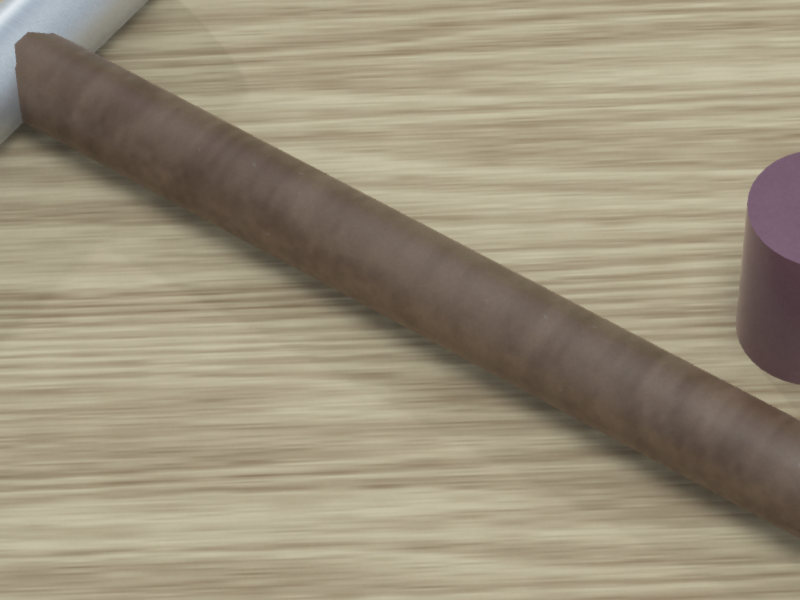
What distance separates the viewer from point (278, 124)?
0.844m

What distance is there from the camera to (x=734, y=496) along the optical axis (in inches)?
29.54

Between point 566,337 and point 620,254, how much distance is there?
2.17 inches

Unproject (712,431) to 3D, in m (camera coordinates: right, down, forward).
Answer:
(0.073, 0.031, 0.748)

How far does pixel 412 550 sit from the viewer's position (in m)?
0.757

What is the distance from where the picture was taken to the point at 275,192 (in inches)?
31.36

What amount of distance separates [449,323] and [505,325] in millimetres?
15

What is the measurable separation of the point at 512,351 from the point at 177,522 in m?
0.090

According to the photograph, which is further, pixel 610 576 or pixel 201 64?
pixel 201 64

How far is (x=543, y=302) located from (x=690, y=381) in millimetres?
42

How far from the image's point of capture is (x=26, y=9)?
835mm

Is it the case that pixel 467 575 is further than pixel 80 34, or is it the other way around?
pixel 80 34

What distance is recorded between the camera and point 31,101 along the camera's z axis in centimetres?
82.6

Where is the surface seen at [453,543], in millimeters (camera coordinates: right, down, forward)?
(13, 58, 758)

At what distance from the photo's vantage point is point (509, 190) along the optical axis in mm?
827

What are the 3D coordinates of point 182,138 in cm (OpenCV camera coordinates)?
(-5.5, -4.1, 80.8)

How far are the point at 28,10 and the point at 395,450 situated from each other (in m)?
0.159

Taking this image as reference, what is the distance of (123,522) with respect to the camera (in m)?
0.764

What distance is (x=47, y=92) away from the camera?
32.40 inches

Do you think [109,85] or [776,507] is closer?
[776,507]

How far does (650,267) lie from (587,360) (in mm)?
57
